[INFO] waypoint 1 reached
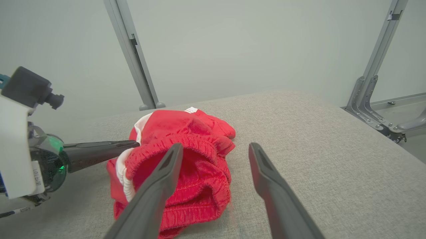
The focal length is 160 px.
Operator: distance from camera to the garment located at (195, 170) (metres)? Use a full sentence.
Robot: The depth of the garment located at (195, 170) is 0.147 metres.
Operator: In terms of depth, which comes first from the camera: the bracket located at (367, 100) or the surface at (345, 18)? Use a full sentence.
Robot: Comparing the bracket located at (367, 100) and the surface at (345, 18), the smaller distance from the camera belongs to the surface at (345, 18).
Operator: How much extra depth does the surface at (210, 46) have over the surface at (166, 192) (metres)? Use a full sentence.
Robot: Depth-wise, the surface at (210, 46) exceeds the surface at (166, 192) by 0.533 metres.
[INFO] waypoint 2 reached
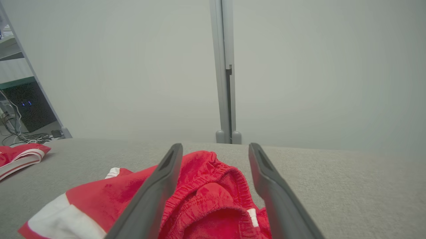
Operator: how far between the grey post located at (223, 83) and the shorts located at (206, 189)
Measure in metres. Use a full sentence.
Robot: The grey post located at (223, 83) and the shorts located at (206, 189) are 0.517 metres apart.
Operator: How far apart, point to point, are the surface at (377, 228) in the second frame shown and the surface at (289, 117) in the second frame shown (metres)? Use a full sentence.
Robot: A string stretched from the surface at (377, 228) in the second frame shown to the surface at (289, 117) in the second frame shown would measure 0.473 metres.
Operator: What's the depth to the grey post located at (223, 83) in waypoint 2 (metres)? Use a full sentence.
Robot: From where the picture was taken, the grey post located at (223, 83) in waypoint 2 is about 0.623 metres away.
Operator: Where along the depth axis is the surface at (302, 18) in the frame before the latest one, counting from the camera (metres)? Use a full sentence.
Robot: The estimated depth of the surface at (302, 18) in the frame before the latest one from the camera is 0.593 metres.
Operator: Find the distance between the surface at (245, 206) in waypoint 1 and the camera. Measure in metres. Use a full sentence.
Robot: The range from the camera to the surface at (245, 206) in waypoint 1 is 0.176 metres.
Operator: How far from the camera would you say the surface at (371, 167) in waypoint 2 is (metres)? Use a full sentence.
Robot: Along the camera's viewing axis, the surface at (371, 167) in waypoint 2 is 0.273 metres out.
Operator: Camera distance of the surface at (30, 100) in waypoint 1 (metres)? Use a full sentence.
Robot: The camera sees the surface at (30, 100) in waypoint 1 at a depth of 0.139 metres.
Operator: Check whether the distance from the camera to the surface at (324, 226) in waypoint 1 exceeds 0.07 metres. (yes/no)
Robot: Yes
